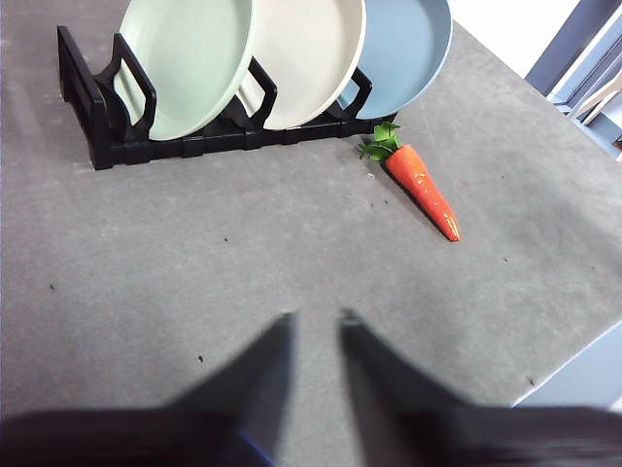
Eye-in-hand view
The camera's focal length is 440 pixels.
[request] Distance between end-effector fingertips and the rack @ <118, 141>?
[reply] 36.8 cm
